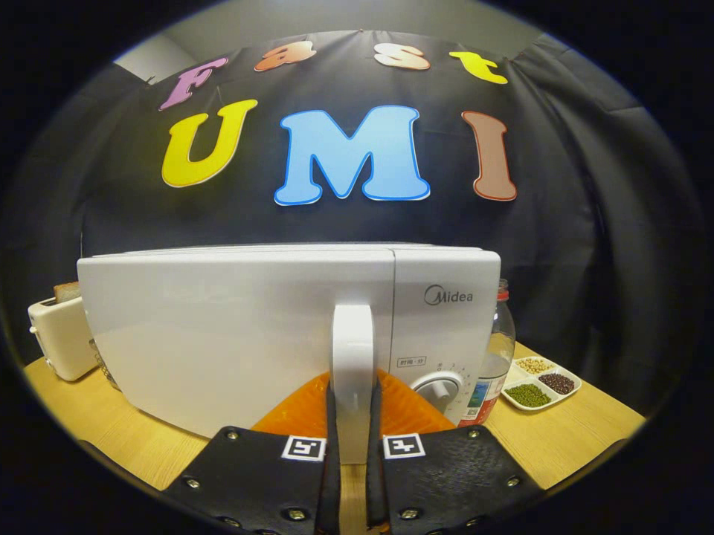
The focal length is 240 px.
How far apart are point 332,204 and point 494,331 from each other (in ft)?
1.389

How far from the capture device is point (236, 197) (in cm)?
50.3

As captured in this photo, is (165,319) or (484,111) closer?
(165,319)

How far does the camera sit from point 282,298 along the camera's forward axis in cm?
12.6

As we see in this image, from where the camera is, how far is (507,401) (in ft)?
0.812

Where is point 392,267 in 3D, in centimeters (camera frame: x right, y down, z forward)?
(1.8, 0.0, 12.6)

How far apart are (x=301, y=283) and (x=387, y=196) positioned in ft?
1.377

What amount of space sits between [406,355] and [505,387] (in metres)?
0.280

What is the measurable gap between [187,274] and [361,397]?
0.129m

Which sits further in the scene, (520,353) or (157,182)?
(157,182)

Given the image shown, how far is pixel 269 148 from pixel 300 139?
0.080m

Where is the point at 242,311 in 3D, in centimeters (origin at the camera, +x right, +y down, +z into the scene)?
(-6.5, 2.8, 12.6)

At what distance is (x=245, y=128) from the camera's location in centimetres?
48.9

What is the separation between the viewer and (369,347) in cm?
10.7

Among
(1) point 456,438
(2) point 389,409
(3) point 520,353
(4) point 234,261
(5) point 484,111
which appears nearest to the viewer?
(1) point 456,438

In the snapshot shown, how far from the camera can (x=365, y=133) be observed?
47.9cm

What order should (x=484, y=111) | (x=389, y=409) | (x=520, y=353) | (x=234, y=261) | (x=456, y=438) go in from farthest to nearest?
1. (x=484, y=111)
2. (x=520, y=353)
3. (x=234, y=261)
4. (x=389, y=409)
5. (x=456, y=438)

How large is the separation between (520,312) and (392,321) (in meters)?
0.574

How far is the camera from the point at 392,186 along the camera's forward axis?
1.604 ft

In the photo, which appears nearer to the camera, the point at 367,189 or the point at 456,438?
the point at 456,438

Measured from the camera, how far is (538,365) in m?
0.307

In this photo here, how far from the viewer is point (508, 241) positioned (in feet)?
1.674

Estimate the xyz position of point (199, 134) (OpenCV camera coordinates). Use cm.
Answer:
(-44.3, -44.2, 48.2)
